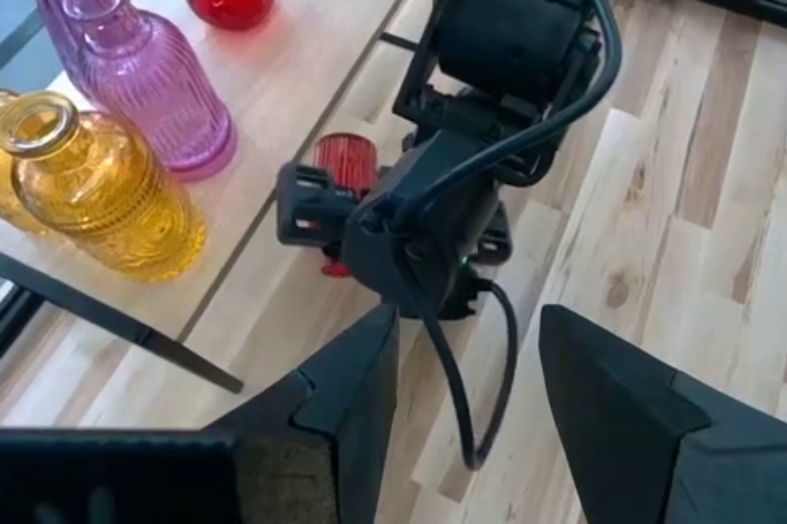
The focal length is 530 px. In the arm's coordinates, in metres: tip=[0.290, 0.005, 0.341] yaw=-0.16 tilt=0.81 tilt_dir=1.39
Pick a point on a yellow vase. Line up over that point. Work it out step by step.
Yellow vase: at (96, 190)
Going straight down, the gripper lands at: (435, 456)
Offset right in the picture ≈ -0.166 m
Offset up in the picture ≈ 0.097 m
Picture right, in the arm's axes = (cos(yaw), sin(yaw)) = (cos(-0.16), sin(-0.16)) = (0.987, -0.159)
Picture up, in the arm's axes = (-sin(yaw), cos(yaw)) = (0.159, 0.987)
Move = offset right · picture right + offset up · picture up = -0.166 · (0.987, -0.159) + 0.097 · (0.159, 0.987) = (-0.148, 0.122) m
New position = tip + move = (0.290, 0.005) + (-0.148, 0.122) = (0.142, 0.127) m
Distance to move = √((-0.148)² + 0.122²) = 0.192 m
Lined up already (within 0.02 m)? 0.192 ≥ 0.02, so no
